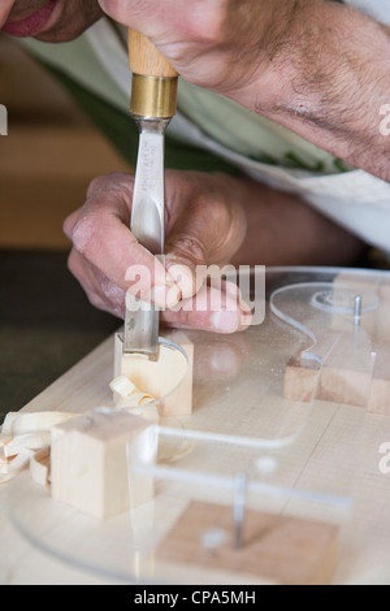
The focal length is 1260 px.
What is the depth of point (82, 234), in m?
0.896
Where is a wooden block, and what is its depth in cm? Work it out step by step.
Pixel: (258, 550)
Endpoints: (161, 544), (336, 554)
Apparent span = √((336 - 161)² + (554 - 544)²) = 175 px
Actual span ≈ 9.2 cm
Distance = focal length × actual span / apparent span = 1260 × 9.2 / 175 = 66.2 cm
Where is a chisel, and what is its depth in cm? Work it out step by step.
Pixel: (147, 176)
Endpoints: (142, 352), (152, 46)
Apparent span = √((152 - 142)² + (352 - 46)²) = 306 px
Actual span ≈ 19.7 cm
Distance = focal length × actual span / apparent span = 1260 × 19.7 / 306 = 81.1 cm
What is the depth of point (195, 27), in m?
0.746
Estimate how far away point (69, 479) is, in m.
0.714
